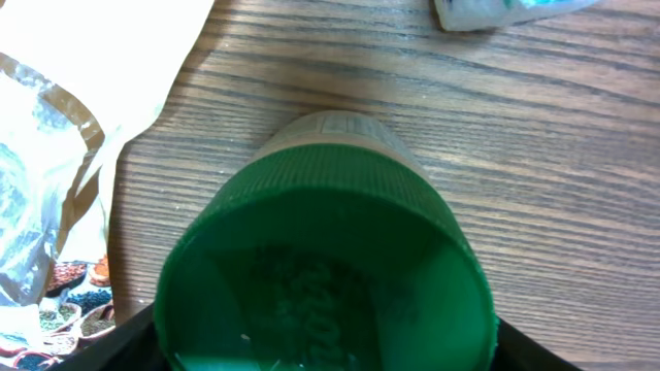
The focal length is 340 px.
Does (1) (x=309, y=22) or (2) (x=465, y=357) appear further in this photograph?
(1) (x=309, y=22)

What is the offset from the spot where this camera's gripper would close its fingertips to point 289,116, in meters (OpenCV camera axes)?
(-0.015, -0.062, 0.039)

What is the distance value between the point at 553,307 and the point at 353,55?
0.15 metres

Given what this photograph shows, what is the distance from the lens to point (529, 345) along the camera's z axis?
6.3 cm

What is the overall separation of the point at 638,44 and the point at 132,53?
6.81 inches

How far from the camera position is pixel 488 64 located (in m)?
0.12

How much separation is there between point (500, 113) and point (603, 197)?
58 mm

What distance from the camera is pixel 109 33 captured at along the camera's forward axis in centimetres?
9.9

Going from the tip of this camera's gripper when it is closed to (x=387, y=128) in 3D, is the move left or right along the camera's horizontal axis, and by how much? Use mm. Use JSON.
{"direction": "right", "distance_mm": 24}

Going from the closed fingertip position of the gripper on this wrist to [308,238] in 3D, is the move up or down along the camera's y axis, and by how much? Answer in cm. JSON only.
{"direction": "up", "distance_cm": 2.6}

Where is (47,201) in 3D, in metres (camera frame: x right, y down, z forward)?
(-0.097, 0.006, 0.115)

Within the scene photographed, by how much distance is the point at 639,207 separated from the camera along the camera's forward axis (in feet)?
0.45

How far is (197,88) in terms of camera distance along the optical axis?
132mm

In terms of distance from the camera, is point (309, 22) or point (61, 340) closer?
point (309, 22)

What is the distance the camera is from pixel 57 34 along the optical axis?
0.310 feet

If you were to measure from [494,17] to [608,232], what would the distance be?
0.386 ft

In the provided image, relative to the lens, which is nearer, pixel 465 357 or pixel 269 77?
pixel 465 357

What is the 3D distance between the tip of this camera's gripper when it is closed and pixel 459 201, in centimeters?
7.8

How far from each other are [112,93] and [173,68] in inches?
0.81

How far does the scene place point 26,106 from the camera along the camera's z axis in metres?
0.10

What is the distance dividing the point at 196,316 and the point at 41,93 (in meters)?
0.09

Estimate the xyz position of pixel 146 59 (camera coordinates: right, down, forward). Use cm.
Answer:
(-5.8, -4.0, 10.6)

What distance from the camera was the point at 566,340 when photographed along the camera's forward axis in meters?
0.16

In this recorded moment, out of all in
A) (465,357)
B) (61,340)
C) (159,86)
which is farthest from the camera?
(61,340)

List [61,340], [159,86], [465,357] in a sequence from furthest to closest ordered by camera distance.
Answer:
[61,340], [159,86], [465,357]

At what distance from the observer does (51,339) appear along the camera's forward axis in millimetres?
140

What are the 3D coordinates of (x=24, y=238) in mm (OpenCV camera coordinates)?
(-107, 20, 117)
